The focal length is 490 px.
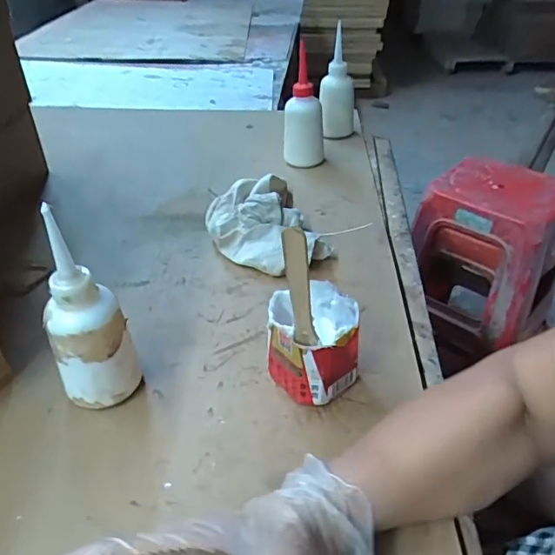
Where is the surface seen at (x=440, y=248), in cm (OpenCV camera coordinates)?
(37.7, -6.7, 113.8)

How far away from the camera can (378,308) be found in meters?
0.502

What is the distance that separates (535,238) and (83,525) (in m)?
0.990

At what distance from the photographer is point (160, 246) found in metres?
0.588

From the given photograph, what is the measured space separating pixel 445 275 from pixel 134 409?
52.37 inches

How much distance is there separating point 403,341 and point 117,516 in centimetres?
27.6

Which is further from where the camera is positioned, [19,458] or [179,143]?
[179,143]

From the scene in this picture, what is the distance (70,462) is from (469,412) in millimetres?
287

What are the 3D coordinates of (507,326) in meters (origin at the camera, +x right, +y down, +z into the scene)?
(0.530, 0.113, 1.135)

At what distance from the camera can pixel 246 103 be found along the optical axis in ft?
4.101

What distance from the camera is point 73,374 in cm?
38.5

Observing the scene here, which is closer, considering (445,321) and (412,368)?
(412,368)

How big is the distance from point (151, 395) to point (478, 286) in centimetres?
139.2

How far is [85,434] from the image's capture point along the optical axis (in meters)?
0.386

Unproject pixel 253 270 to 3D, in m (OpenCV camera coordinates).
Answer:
(-0.027, -0.008, 0.547)

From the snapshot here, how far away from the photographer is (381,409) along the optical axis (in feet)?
1.317

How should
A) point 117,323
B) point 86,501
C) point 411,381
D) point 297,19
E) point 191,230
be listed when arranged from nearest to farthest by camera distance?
point 86,501, point 117,323, point 411,381, point 191,230, point 297,19

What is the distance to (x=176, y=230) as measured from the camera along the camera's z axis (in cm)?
62.2

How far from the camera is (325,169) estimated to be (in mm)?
762

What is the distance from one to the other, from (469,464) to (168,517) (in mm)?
204

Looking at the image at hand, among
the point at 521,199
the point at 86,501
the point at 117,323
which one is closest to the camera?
the point at 86,501

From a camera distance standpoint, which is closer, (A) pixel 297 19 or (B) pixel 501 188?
(B) pixel 501 188

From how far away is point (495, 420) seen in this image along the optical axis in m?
0.315
